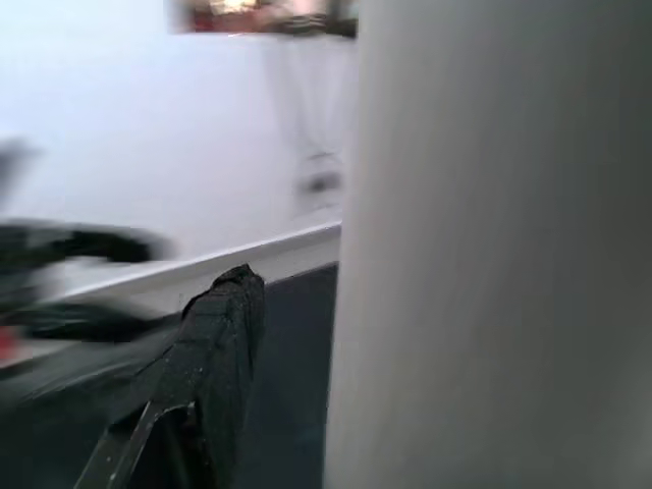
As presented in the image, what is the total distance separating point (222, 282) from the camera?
98 millimetres

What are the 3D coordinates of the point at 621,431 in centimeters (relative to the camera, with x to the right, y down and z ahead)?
(3.1, 2.0, 4.3)

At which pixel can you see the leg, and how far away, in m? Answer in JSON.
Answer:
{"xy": [489, 245], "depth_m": 0.038}

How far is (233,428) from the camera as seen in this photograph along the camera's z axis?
0.239ft

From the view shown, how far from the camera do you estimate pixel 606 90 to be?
0.111 ft

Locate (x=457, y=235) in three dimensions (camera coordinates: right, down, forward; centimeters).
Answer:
(1.2, 0.0, 3.9)

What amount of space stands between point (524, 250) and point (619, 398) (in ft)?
0.063

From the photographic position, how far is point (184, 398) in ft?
0.203

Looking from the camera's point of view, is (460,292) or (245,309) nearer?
(460,292)

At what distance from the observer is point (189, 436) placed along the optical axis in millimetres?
61

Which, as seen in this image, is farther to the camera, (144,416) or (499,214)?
(144,416)

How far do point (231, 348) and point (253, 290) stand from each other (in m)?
0.021

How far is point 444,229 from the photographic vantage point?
4.0cm

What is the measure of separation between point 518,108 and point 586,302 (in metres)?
0.019

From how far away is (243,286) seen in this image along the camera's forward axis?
0.092 meters

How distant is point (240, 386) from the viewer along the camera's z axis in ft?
0.253

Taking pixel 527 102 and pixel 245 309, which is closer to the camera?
pixel 527 102
